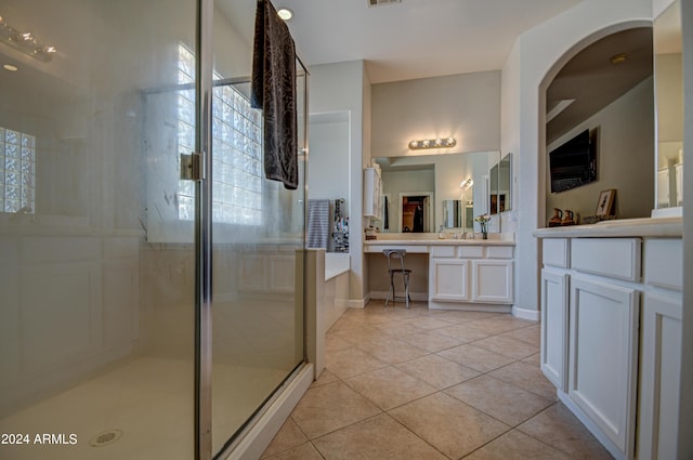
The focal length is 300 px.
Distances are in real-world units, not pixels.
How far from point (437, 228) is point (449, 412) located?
2953mm

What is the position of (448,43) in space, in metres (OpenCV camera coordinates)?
(1.15, -2.10, 3.38)

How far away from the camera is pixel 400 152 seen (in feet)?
14.1

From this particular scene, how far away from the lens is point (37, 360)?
3.78 ft

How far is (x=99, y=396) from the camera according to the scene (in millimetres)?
1169

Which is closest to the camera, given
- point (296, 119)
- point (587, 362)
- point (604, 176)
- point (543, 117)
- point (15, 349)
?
point (15, 349)

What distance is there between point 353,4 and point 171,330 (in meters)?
3.09

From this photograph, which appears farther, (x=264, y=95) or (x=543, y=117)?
(x=543, y=117)

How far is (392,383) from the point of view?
179 cm

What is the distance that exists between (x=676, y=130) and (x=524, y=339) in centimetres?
178

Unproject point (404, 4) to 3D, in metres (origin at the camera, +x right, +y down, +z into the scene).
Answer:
(0.54, -2.10, 2.79)

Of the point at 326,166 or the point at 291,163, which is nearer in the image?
the point at 291,163

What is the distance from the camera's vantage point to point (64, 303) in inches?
50.5

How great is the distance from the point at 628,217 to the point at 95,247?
5.39m

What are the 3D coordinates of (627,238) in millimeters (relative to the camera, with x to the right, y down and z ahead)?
(962, 30, 1026)

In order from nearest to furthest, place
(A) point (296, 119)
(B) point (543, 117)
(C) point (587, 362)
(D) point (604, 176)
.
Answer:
(C) point (587, 362)
(A) point (296, 119)
(B) point (543, 117)
(D) point (604, 176)

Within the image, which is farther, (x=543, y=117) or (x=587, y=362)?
(x=543, y=117)

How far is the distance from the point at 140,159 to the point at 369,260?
336 centimetres

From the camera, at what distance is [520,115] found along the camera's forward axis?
10.8 feet

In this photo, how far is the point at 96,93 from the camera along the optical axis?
1.30 meters

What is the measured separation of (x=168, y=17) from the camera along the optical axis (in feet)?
3.93

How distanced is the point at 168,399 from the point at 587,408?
1654 millimetres

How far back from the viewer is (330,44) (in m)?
3.38
